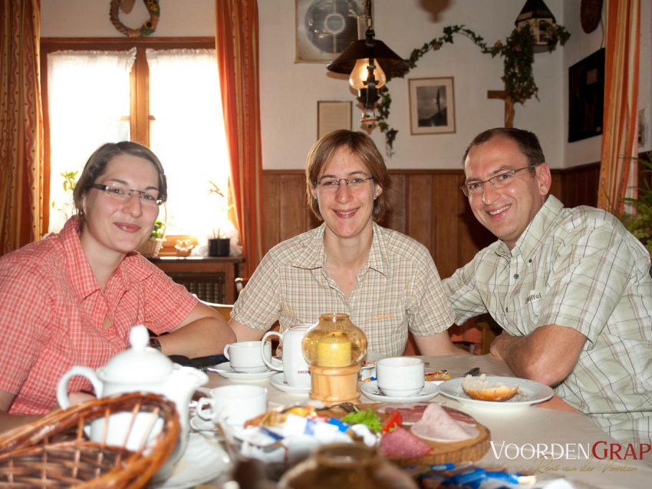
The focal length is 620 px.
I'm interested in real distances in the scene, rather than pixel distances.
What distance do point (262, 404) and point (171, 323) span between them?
1.03 metres

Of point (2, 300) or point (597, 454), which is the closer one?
point (597, 454)

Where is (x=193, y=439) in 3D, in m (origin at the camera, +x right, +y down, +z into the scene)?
(-0.23, 0.34, 1.08)

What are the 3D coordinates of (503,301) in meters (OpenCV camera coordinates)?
(0.62, 0.20, 2.15)

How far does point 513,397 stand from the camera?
1406 millimetres

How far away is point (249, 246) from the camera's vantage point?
5.62m

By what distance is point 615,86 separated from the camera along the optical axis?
4055 mm

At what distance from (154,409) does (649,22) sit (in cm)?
437

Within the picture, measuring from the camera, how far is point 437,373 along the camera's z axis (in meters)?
1.68

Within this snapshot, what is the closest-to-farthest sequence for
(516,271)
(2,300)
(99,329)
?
(2,300) → (99,329) → (516,271)

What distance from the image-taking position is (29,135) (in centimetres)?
562

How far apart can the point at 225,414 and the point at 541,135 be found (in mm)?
5258

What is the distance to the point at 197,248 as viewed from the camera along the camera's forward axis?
18.4ft

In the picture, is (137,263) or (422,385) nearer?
(422,385)

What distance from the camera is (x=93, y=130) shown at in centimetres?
586

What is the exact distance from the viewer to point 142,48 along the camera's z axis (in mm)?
5826

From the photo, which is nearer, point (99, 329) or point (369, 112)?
point (99, 329)

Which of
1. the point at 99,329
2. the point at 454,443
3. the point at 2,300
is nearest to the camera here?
the point at 454,443

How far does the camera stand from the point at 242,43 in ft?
18.4

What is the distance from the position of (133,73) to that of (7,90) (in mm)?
1092

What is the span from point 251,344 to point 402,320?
74 cm

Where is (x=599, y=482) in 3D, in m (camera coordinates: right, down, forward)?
(0.43, 0.37, 0.97)

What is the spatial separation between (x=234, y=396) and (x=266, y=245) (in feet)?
15.6
